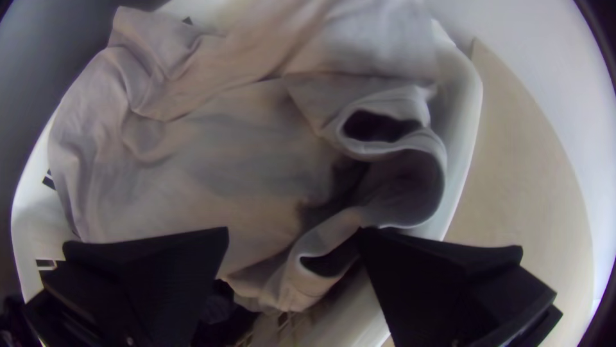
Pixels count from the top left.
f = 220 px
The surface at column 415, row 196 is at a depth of 91 millimeters.
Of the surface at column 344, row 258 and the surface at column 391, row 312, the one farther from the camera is the surface at column 344, row 258.
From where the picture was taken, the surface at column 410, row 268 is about 63 millimeters away.
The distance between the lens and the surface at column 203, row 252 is 79 millimeters.
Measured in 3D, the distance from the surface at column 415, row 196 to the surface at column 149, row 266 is 107 millimeters.
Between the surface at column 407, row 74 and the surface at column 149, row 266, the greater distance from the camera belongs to the surface at column 407, row 74.
